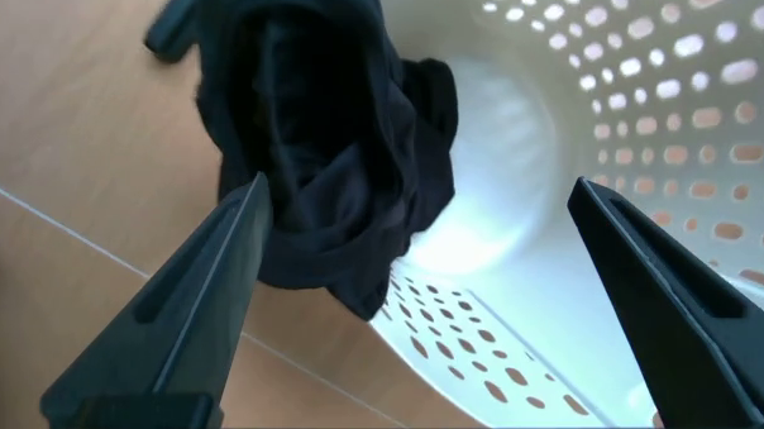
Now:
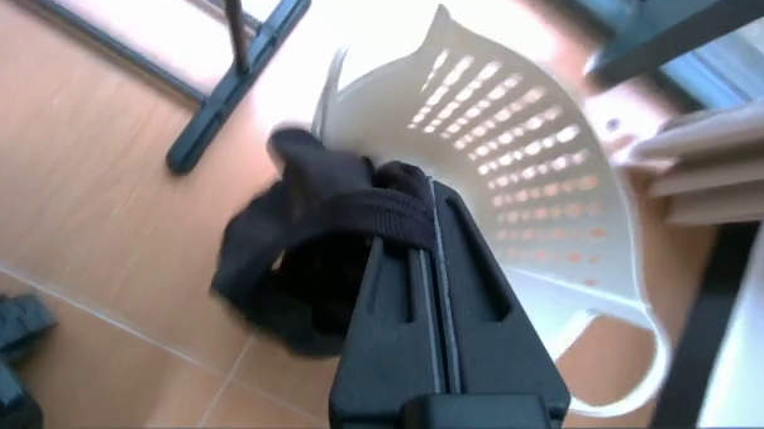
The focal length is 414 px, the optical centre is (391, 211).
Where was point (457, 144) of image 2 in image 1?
[554, 41]
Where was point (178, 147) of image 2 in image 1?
[161, 24]
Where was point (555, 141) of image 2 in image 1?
[735, 36]
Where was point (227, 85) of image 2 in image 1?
out of view
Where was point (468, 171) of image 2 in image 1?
[565, 84]
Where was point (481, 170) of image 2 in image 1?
[585, 83]
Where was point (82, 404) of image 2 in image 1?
[57, 332]
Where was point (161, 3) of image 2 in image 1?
out of view
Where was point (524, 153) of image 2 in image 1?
[667, 56]
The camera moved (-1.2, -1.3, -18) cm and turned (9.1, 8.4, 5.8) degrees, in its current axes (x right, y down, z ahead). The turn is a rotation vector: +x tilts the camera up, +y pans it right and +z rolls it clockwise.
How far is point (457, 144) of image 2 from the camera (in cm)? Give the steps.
Match in image 1: (554, 41)
Lens distortion: small
Without the rotation = (554, 41) rotated by (-9.1, -8.4, -5.8) degrees = (468, 108)
Parallax in y = 108 - 144 = -36 px
Pixels from centre = 108 - 211 = -103 px
Depth = (focal length * move down - pixels from centre * move ahead) / parallax = (414 * (-1.3) - (-103) * (-18)) / (-36) = (-538.2 - 1854) / (-36) = -2392.2 / (-36) = 66.4 cm
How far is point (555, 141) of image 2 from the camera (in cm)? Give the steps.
Match in image 1: (735, 36)
Lens distortion: small
Without the rotation = (735, 36) rotated by (-9.1, -8.4, -5.8) degrees = (616, 96)
Parallax in x = 616 - 555 = 61 px
Pixels from centre = 616 - 391 = 225 px
Depth = (focal length * move right - pixels from centre * move ahead) / parallax = (414 * (-1.2) - 225 * (-18)) / 61 = (-496.8 - (-4050)) / 61 = 3553.2 / 61 = 58.2 cm
